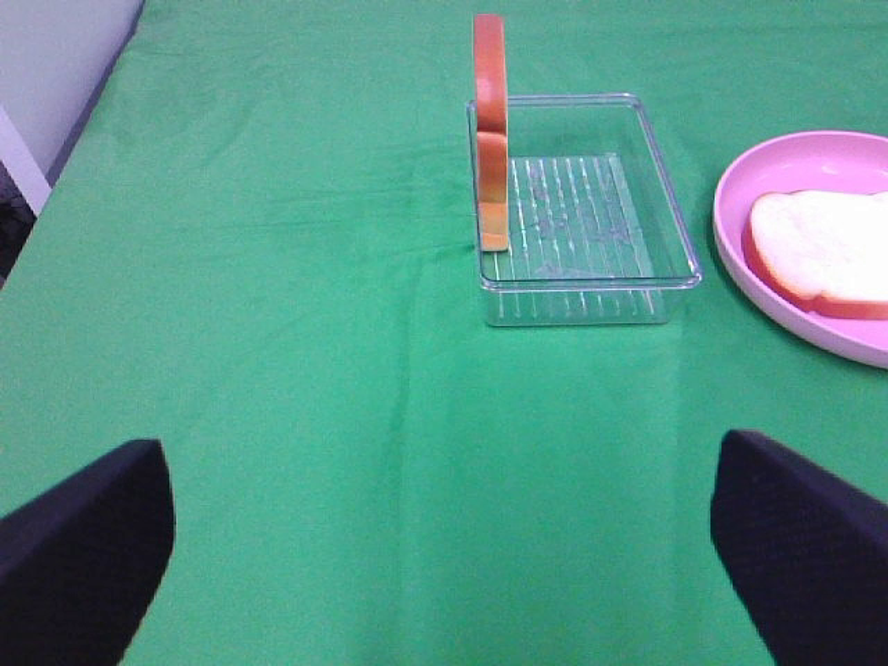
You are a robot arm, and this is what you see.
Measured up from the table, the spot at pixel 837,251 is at 2.7 cm.
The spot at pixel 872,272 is 2.5 cm above the table.
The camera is 35.8 cm above the table.
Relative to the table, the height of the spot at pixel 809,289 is 2.3 cm.
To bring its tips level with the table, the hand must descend 24.4 cm.
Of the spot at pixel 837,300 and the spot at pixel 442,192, the spot at pixel 442,192 is lower.
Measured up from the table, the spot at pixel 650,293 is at 2.6 cm.
